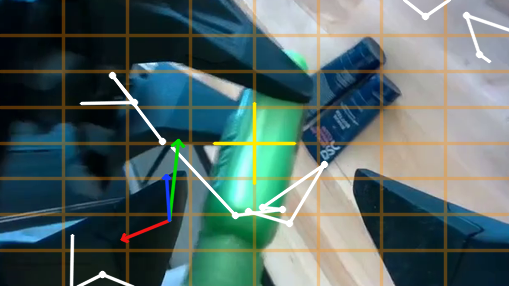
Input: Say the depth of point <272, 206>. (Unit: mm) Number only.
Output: 87
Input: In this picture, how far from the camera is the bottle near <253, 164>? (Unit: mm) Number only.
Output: 89
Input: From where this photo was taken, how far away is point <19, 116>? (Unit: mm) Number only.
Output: 103
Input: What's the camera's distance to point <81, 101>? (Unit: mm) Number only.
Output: 105
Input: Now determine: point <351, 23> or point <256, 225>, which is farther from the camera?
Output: point <351, 23>
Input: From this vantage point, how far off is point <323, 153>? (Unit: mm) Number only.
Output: 275
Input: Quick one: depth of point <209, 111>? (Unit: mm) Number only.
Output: 121
